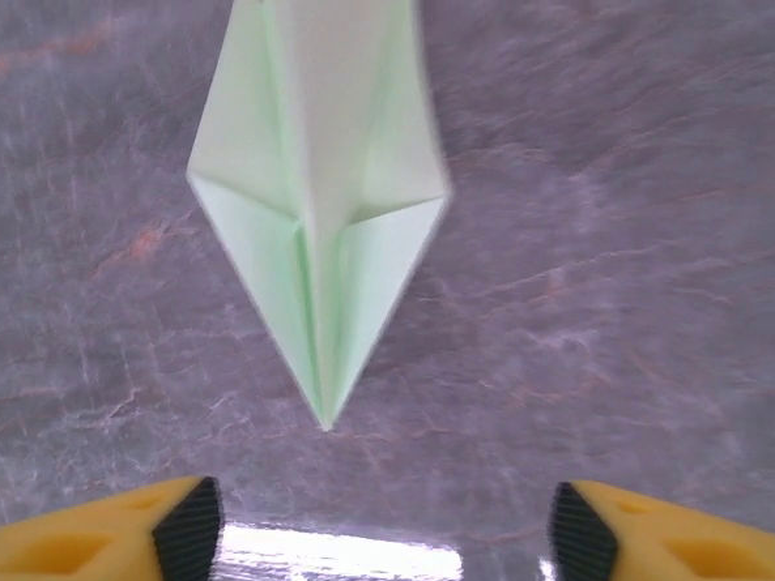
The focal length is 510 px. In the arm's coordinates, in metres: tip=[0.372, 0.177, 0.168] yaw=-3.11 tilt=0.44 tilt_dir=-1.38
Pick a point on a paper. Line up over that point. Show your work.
Paper: pixel (318, 176)
Spot straight below the gripper: (410, 377)
Gap right in the image ≈ -0.040 m
Gap up in the image ≈ 0.091 m
Image right, in the arm's axes = (cos(yaw), sin(yaw)) = (cos(-3.11), sin(-3.11)) = (-1.000, -0.032)
Image up, in the arm's axes = (-sin(yaw), cos(yaw)) = (0.032, -1.000)
Move = gap right × image right + gap up × image up = -0.040 × (-1.000, -0.032) + 0.091 × (0.032, -1.000) = (0.043, -0.090) m
Goal = tip + move = (0.372, 0.177) + (0.043, -0.090) = (0.415, 0.087) m
Length of the move = √(0.043² + (-0.090)²) = 0.100 m
Lined up already (within 0.02 m)? 0.100 ≥ 0.02, so no
